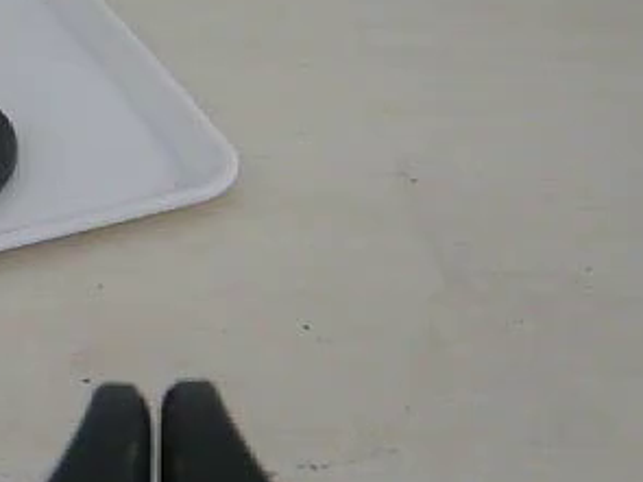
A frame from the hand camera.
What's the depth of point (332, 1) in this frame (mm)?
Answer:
649 millimeters
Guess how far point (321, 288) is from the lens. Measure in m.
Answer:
0.429 meters
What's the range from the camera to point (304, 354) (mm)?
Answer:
399 millimeters
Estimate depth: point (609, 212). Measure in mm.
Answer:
494 millimeters
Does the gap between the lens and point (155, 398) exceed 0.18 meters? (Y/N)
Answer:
N
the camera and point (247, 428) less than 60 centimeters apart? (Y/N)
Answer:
Y
